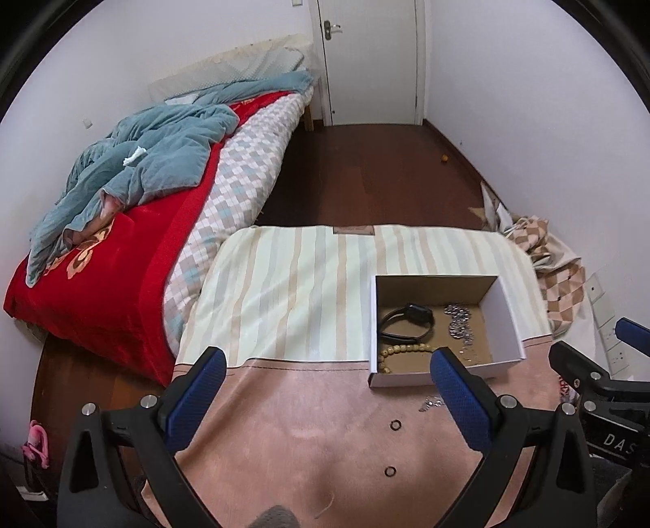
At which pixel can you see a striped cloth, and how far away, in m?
[293,293], 0.367 m

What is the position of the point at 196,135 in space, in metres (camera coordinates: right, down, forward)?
(-0.385, -0.412, 0.579)

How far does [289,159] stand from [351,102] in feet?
2.93

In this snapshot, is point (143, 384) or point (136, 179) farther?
point (143, 384)

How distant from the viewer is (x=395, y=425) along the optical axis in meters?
0.25

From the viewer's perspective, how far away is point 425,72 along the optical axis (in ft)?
4.93

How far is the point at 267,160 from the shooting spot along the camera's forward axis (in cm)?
68.1

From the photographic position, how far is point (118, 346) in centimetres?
39.8

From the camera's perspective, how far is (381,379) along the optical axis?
0.24 meters

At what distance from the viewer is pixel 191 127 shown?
60.0cm

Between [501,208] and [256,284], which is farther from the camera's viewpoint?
[501,208]

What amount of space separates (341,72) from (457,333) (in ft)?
7.20

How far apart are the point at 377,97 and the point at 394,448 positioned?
93.32 inches

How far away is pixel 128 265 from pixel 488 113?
164.8 centimetres

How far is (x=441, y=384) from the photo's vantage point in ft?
0.31

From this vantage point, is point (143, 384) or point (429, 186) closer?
point (143, 384)

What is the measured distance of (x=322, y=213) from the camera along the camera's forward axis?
1.19 meters

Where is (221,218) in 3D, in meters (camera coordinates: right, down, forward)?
(-0.227, -0.121, 0.491)

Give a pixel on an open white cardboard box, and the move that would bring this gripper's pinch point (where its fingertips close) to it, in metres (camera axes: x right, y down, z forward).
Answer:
[504,305], offset (0.226, 0.003, 0.127)
